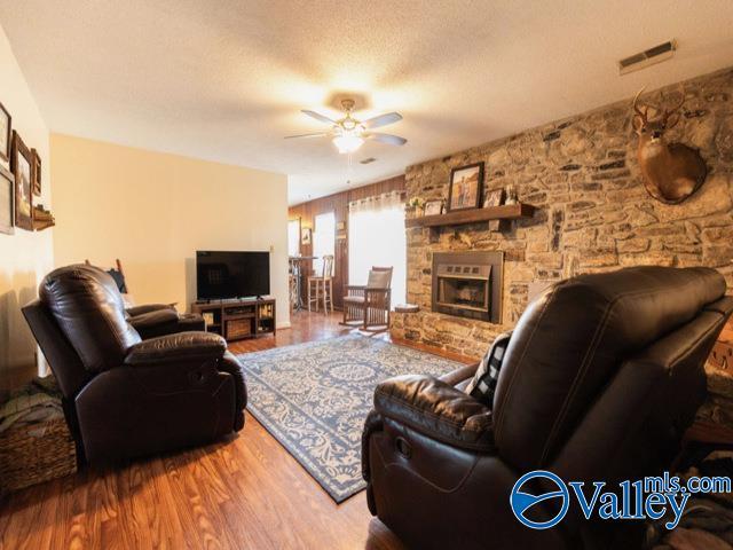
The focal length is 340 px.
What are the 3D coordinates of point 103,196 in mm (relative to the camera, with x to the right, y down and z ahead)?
(-2982, -890, 3877)

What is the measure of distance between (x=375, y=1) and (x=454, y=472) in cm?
215

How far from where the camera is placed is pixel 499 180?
3863 mm

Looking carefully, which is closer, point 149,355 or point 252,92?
point 149,355

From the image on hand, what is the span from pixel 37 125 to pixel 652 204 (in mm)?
5224

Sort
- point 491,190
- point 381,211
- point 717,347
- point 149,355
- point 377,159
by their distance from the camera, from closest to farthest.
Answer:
point 149,355
point 717,347
point 491,190
point 377,159
point 381,211

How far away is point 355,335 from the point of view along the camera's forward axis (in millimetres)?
4844

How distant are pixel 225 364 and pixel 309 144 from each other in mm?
2808

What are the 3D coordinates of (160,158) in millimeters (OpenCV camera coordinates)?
(-2526, -1428, 4199)

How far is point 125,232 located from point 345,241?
3575 mm

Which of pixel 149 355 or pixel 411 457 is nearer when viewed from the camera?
pixel 411 457

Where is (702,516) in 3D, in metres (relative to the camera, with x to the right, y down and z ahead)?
(1.06, 0.76, 1.07)

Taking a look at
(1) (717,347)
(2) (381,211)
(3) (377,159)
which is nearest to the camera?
(1) (717,347)

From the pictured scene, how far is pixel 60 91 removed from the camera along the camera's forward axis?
267 centimetres

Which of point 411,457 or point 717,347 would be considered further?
point 717,347

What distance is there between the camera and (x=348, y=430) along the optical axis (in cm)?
220

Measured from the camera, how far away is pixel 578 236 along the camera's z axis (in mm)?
3229

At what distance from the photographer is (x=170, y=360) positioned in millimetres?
1812

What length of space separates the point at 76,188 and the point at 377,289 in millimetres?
3801

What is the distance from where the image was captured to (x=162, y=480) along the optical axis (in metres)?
1.71

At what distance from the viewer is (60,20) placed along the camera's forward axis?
1886 mm

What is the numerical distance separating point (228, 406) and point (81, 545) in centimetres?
80

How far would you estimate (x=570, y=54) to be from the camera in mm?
2219
